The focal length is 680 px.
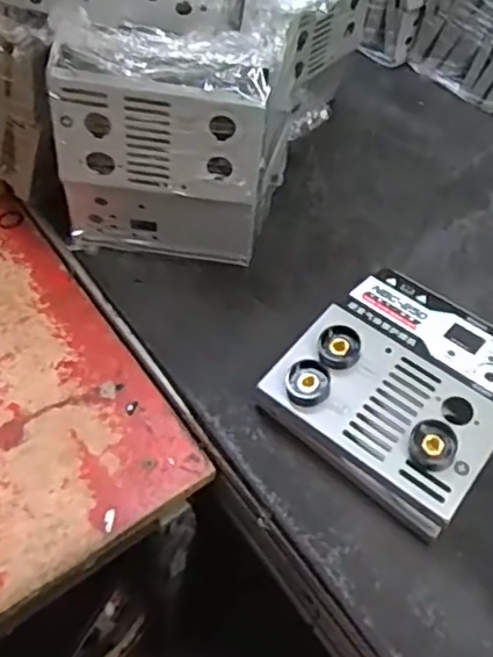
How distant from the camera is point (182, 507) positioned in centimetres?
54.3

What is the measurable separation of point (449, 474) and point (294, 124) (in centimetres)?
45.0

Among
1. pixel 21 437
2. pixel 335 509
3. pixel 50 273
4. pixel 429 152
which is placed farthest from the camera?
pixel 429 152

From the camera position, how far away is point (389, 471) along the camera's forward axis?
445 mm

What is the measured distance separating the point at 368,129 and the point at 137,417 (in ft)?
1.43

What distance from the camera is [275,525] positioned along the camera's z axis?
18.59 inches

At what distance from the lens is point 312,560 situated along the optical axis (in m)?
0.45

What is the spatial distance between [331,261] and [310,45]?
22.5 centimetres

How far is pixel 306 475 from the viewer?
488mm

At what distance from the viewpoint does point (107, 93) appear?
0.49 m

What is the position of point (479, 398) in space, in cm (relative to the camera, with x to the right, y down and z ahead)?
(16.4, 4.8, 46.7)

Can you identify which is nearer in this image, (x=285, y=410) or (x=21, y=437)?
(x=285, y=410)

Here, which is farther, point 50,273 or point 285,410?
point 50,273

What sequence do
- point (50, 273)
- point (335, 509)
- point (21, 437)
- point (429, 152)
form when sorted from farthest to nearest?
point (429, 152) → point (50, 273) → point (21, 437) → point (335, 509)

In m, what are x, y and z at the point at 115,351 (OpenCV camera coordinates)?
(-0.104, 0.015, 0.577)

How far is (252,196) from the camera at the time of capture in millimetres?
552

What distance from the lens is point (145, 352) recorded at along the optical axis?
1.844 ft

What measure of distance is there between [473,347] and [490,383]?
0.117 ft

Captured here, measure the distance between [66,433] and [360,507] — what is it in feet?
0.73

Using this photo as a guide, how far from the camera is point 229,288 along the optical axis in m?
0.60

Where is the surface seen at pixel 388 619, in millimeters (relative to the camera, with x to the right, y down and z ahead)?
(88, 174, 429)

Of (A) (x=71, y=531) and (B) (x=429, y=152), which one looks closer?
(A) (x=71, y=531)

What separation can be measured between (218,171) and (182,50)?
95 mm
